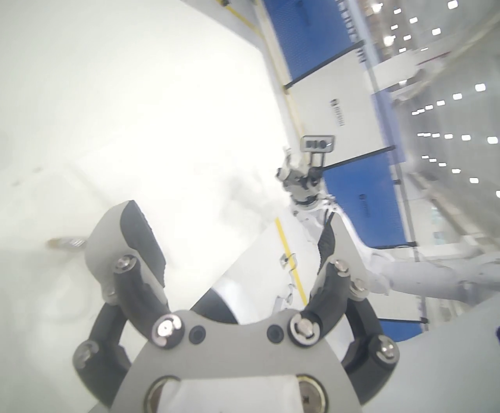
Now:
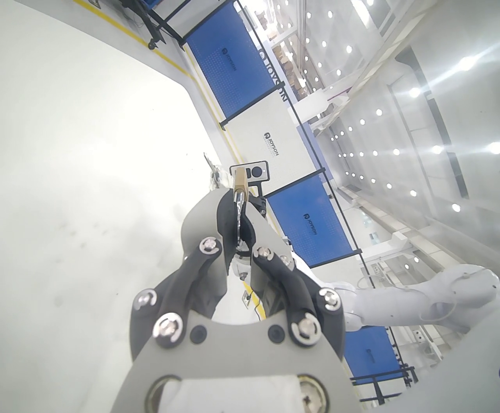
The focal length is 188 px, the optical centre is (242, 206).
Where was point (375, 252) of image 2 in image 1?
[436, 253]
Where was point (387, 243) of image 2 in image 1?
[452, 245]
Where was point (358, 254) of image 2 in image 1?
[412, 247]
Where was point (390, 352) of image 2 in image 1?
hidden
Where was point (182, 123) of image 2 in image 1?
[253, 86]
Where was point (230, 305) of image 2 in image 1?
[268, 261]
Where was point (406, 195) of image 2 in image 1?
[490, 194]
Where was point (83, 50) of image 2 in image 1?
[186, 21]
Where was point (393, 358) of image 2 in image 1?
hidden
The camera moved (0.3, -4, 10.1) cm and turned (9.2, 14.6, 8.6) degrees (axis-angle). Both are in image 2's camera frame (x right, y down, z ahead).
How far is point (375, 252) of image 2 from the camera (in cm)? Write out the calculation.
Same point in image 1: (436, 253)
Lens distortion: too large to triangulate
Estimated depth ≈ 491.9 cm
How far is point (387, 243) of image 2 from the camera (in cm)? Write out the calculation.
Same point in image 1: (452, 245)
Lens distortion: too large to triangulate
Estimated depth ≈ 496.6 cm
